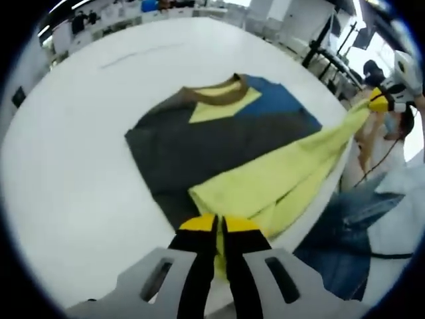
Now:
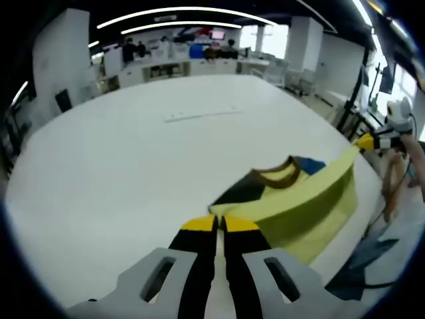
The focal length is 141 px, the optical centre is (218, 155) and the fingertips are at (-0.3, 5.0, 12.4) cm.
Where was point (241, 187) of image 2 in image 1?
[167, 107]
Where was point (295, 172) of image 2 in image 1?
[242, 88]
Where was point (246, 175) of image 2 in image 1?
[175, 93]
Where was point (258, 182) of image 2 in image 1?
[190, 99]
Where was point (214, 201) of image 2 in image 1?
[134, 126]
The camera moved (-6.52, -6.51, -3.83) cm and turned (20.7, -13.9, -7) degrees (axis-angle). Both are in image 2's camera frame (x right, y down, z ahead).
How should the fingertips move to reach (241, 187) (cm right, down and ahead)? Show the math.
Match in image 1: (167, 107)
Lens distortion: too large to triangulate
Depth by eye ≈ 26.3 cm
Right of the camera ≈ 4.5 cm
Down from the camera ≈ 6.0 cm
Offset = (right, down, depth) − fingertips = (4.5, 6.0, 26.3) − (-0.3, 5.0, 12.4) = (4.8, 1.0, 13.9) cm
Between the fingers? no
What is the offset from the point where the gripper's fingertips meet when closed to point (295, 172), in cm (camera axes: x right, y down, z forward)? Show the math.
Match in image 1: (242, 88)
Lens distortion: too large to triangulate
Depth by eye ≈ 29.7 cm
Right of the camera ≈ 18.4 cm
Down from the camera ≈ 4.0 cm
Offset = (right, down, depth) − fingertips = (18.4, 4.0, 29.7) − (-0.3, 5.0, 12.4) = (18.7, -1.0, 17.3) cm
Between the fingers? no
